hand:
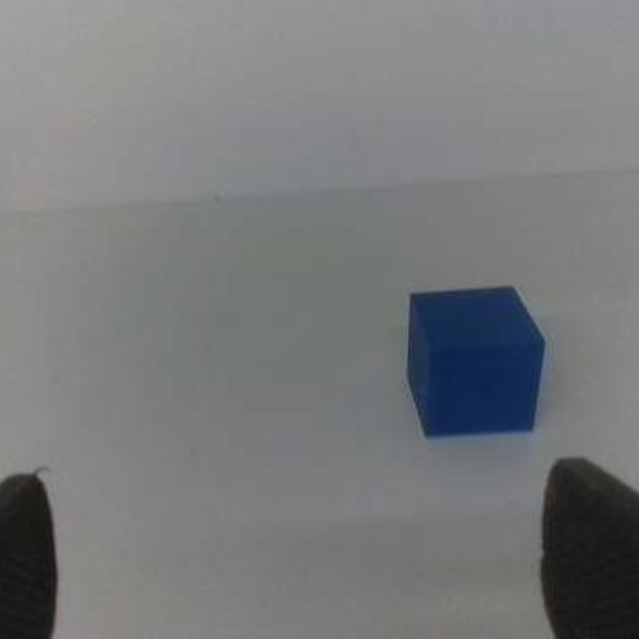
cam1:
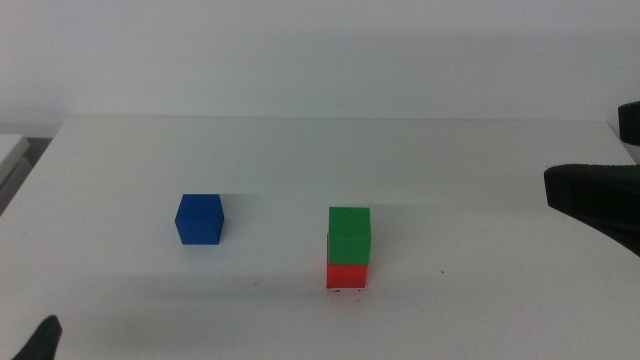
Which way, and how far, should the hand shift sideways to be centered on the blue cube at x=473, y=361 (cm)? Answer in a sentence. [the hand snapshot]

It comes to 8.4 centimetres right.

